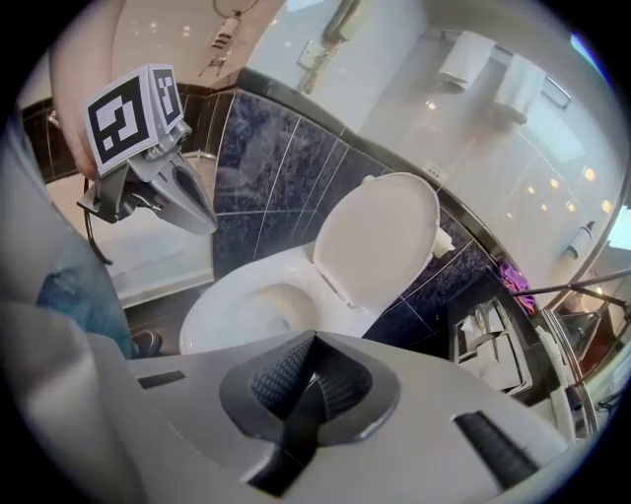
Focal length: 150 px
depth order the point at (316, 135) vs the point at (361, 134) - farther ... point at (361, 134)
the point at (240, 278) observed depth (cm) ... 40.8
the point at (432, 334) camera range (cm) ... 56.5
line length the point at (432, 334) to the point at (287, 321) (cm) ... 68.7
